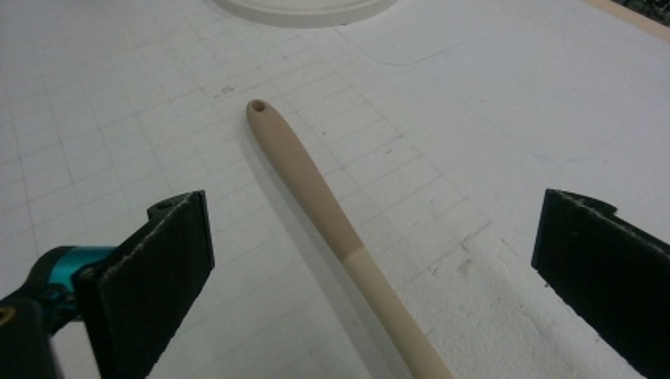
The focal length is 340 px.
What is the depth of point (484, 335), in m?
0.15
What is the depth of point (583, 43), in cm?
27.9
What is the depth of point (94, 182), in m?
0.20
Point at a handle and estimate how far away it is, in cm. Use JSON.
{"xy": [282, 147], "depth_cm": 19.9}
